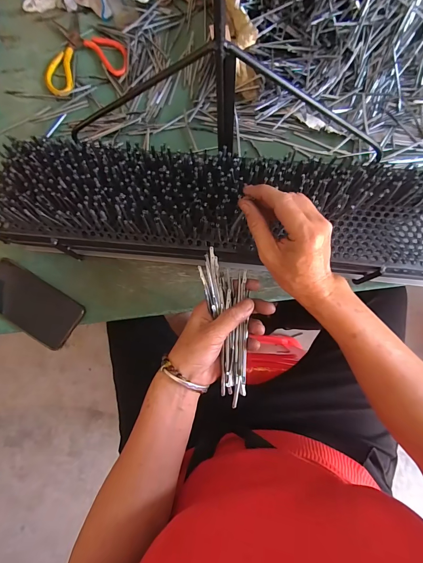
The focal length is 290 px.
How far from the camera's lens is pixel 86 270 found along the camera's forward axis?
47.5 centimetres

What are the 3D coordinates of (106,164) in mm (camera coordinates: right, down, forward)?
(-132, -148, 373)

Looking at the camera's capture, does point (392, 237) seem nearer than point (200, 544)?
No

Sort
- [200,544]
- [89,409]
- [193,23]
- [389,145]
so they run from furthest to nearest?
1. [89,409]
2. [193,23]
3. [389,145]
4. [200,544]

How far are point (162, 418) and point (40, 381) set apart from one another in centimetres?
95.4

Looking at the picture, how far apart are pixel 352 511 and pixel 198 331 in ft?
0.677

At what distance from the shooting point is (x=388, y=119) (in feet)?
1.593

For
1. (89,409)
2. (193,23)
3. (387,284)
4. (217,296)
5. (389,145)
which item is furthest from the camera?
(89,409)

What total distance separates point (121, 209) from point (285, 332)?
0.824 meters

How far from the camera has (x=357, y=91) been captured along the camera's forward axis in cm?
49.0

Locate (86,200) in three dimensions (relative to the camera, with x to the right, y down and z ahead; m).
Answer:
(-0.154, -0.100, 0.365)

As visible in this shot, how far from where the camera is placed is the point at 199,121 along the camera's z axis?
0.516 meters

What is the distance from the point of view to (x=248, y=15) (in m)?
0.472

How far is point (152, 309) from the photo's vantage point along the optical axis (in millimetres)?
462

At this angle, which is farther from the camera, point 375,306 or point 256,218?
point 375,306

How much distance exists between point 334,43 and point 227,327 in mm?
499

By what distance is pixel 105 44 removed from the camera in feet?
1.820

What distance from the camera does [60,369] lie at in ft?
3.489

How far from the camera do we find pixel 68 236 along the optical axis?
1.325 ft

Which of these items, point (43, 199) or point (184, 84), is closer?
point (43, 199)

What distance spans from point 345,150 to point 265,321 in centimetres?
52.8

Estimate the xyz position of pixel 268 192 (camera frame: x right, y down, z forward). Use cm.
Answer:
(5.2, -8.2, 26.6)

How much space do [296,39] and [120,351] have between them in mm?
631
